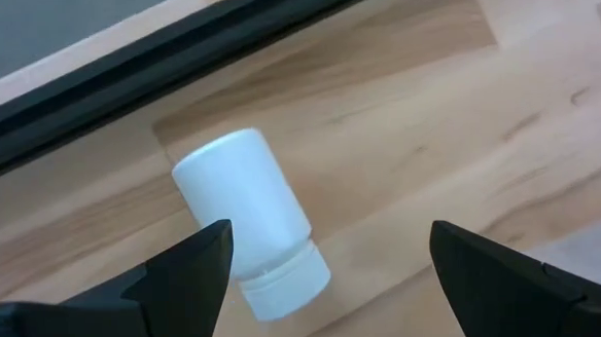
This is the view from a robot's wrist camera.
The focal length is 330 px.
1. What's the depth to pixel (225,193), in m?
Its depth is about 0.135 metres.
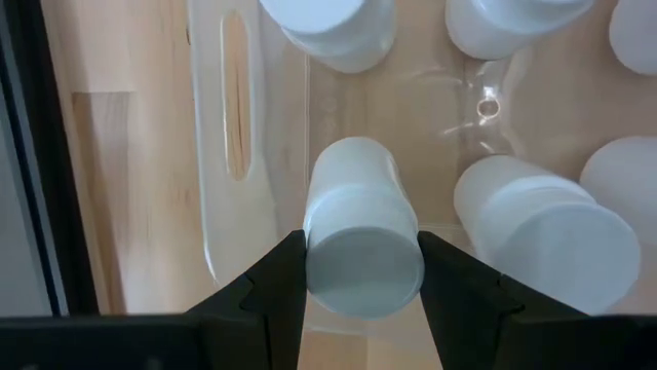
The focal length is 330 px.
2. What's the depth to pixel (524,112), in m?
Its depth is about 0.154 metres.
